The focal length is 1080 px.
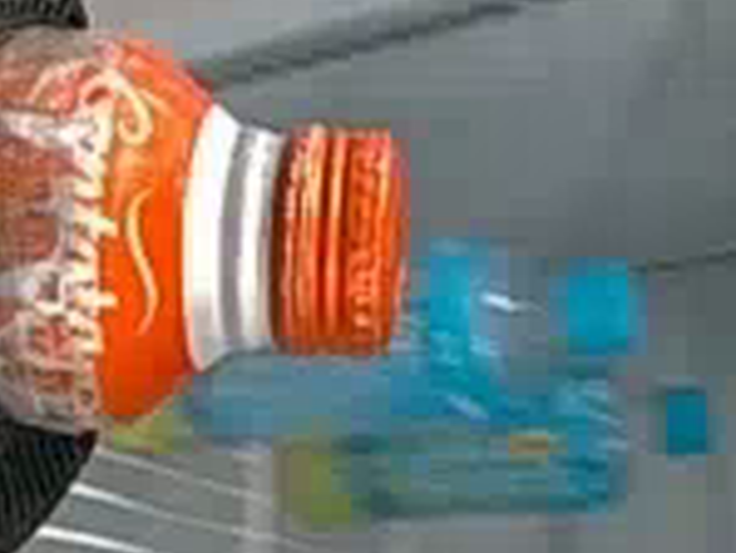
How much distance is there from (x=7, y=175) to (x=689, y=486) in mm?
532

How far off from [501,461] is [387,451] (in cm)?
5.4

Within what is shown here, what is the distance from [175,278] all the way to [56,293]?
1.9 cm

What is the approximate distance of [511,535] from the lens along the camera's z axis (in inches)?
25.56

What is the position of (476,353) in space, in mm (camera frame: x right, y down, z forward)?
(35, 25, 348)

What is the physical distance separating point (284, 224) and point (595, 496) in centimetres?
34.4

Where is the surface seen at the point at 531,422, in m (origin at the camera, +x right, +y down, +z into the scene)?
(0.072, 0.063, 0.472)

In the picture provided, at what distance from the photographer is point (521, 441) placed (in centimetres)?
47.5

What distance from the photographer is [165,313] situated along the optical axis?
163 millimetres

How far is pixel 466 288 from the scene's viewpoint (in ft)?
1.15

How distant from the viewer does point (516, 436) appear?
18.72 inches

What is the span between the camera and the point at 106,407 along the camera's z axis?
15.9 centimetres

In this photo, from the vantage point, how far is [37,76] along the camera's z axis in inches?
6.29

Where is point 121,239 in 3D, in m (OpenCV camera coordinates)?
(-0.036, -0.006, 0.157)

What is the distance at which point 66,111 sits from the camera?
15.8 cm

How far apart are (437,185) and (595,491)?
16.4 cm

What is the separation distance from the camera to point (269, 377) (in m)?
0.38

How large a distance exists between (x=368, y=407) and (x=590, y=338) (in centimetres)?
7.9
